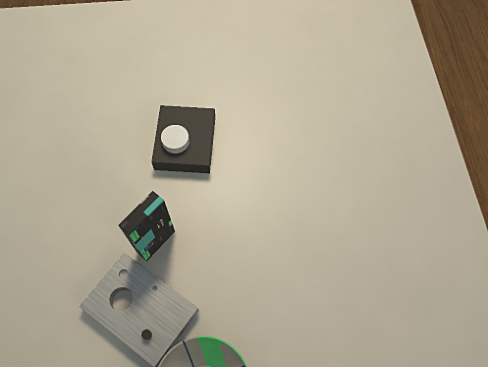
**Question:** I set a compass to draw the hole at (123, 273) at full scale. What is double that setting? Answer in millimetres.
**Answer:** approximately 11 mm

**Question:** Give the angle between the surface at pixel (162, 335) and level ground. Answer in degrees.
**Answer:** approximately 0°

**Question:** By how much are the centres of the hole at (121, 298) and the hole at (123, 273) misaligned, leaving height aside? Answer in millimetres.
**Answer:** approximately 29 mm

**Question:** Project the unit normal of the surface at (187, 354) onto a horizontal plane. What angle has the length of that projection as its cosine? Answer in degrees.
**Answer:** approximately 39°

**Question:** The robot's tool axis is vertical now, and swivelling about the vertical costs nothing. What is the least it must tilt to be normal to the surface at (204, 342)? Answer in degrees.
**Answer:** approximately 59°

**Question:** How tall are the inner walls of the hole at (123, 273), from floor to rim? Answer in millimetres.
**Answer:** approximately 5 mm

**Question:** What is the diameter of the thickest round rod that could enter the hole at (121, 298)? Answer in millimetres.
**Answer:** approximately 26 mm

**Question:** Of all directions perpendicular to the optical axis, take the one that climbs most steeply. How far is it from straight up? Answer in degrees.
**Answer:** approximately 65°

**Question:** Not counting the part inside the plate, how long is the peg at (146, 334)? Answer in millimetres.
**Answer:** approximately 7 mm

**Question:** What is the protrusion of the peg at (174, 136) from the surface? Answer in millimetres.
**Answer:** approximately 13 mm

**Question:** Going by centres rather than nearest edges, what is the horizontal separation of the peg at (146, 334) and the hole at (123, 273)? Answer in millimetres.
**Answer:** approximately 75 mm

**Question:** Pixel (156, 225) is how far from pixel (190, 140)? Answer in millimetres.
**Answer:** approximately 140 mm

